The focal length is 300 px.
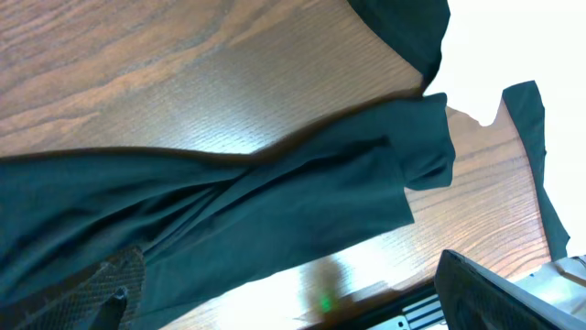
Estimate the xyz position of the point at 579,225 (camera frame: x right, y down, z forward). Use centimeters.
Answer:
(39.5, 8.4, 40.4)

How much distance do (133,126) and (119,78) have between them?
0.05 metres

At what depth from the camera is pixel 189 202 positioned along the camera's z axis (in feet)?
1.02

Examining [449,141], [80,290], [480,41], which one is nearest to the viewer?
[80,290]

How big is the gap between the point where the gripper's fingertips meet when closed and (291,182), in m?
0.21

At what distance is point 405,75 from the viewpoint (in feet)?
1.00

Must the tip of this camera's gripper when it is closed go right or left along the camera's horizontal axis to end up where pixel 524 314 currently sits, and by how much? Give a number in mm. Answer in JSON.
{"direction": "right", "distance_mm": 49}

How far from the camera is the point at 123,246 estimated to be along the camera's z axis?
1.047ft

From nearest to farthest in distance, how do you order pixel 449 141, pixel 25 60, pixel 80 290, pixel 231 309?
pixel 80 290 → pixel 25 60 → pixel 449 141 → pixel 231 309

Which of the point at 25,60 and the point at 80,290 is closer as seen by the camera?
the point at 80,290

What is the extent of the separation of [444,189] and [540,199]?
0.14 meters

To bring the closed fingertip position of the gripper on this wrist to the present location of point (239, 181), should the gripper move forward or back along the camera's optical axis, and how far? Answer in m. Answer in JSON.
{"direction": "forward", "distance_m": 0.210}

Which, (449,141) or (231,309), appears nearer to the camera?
(449,141)

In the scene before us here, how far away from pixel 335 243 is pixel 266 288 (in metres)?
0.11

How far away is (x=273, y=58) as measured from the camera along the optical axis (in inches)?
11.16

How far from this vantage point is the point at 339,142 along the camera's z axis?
1.026ft

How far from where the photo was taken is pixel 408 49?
288 mm

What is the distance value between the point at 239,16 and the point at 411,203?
0.28 m

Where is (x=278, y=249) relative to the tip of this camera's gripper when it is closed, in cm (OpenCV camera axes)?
(-1.4, 6.9, 26.4)

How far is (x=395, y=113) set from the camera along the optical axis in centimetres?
30.8

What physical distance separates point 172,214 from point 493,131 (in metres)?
0.37

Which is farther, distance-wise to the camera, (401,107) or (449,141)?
(449,141)

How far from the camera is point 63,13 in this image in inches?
9.90

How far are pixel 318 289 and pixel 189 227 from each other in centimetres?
19.4

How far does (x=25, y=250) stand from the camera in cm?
31.5

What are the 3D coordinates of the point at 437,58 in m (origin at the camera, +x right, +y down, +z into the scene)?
(0.146, -0.104, 0.293)

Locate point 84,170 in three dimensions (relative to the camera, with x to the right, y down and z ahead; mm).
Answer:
(-207, 6, 297)
